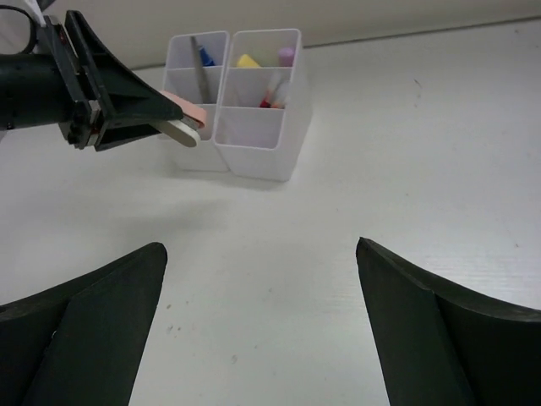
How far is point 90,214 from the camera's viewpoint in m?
0.526

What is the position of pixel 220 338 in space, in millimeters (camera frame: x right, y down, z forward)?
(-58, 149, 373)

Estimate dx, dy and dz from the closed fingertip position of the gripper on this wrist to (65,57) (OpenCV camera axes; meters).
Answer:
(-0.160, -0.137, 0.114)

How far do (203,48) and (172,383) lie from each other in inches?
16.62

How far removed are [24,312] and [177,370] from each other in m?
0.337

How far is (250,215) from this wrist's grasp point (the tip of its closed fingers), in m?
0.304

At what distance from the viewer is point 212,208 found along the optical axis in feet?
1.552

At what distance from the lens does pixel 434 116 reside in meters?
0.466

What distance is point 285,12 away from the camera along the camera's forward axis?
0.592 meters

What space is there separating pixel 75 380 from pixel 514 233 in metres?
0.415

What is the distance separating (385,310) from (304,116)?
0.409 m

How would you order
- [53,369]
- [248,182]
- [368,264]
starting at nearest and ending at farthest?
[53,369]
[368,264]
[248,182]

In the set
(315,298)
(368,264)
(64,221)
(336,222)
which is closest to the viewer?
(368,264)

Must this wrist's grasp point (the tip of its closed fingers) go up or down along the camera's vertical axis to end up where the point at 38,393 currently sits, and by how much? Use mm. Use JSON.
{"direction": "down", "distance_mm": 21}

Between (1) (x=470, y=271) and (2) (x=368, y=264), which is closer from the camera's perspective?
(2) (x=368, y=264)

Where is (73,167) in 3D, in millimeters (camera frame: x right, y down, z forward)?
(-360, -68, 599)

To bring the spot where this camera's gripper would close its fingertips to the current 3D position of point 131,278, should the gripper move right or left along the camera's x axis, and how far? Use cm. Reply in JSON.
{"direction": "left", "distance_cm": 4.3}

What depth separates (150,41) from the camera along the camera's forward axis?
684 mm

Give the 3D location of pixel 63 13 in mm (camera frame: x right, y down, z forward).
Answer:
(-414, -381, 656)

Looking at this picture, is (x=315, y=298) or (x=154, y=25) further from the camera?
(x=154, y=25)

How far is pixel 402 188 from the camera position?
41.8cm

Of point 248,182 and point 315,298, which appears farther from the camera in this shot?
point 248,182

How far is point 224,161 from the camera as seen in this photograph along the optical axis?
48.0 centimetres

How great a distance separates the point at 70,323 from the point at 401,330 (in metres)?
0.089

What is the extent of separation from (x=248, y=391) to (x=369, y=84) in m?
0.464

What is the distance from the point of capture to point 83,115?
275mm

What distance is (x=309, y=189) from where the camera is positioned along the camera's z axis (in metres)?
0.451
